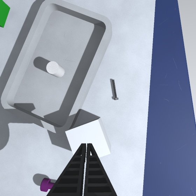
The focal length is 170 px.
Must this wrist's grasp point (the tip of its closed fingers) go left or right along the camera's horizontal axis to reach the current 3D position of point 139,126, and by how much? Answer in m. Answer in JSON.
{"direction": "right", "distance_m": 0.062}

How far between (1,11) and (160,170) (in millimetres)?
290

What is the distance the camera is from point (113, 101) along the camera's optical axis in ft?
0.73

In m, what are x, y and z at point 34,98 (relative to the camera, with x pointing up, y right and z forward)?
(-0.001, -0.085, 0.228)

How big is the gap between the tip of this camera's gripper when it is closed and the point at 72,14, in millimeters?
173

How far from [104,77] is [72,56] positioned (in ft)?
0.17

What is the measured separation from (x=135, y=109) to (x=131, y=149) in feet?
0.17

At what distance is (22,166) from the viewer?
0.23 metres

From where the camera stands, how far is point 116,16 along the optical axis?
22.7 cm

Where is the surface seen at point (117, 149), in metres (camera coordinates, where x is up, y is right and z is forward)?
(-0.065, 0.025, 0.218)

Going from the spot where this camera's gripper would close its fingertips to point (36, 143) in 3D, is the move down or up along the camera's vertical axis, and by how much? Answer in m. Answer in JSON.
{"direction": "down", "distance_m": 0.021}

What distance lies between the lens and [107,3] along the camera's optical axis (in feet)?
0.75

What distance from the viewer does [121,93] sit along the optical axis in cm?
22.1

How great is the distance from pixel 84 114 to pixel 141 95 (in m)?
0.08

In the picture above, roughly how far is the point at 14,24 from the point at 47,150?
0.590ft

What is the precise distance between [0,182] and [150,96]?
0.747 feet

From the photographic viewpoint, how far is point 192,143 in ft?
0.69

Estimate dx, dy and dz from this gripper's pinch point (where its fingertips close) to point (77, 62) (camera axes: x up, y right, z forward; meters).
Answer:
(0.086, -0.018, 0.083)

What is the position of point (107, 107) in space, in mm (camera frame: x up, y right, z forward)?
(-12, 12, 222)

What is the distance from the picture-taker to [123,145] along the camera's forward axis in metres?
0.22

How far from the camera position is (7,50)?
0.782 feet

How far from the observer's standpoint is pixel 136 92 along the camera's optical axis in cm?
22.0
